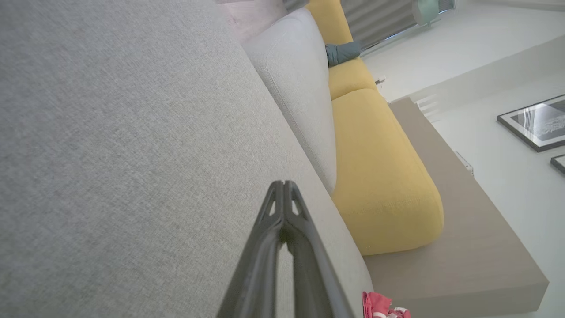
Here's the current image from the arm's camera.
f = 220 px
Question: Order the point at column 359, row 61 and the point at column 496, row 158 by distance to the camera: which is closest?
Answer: point at column 496, row 158

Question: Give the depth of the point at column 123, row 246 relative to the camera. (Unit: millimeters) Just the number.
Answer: 128

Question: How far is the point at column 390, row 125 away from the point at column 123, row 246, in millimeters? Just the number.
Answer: 1206

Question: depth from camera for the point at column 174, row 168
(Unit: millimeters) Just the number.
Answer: 170

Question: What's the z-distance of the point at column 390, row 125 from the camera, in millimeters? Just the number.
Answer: 1104

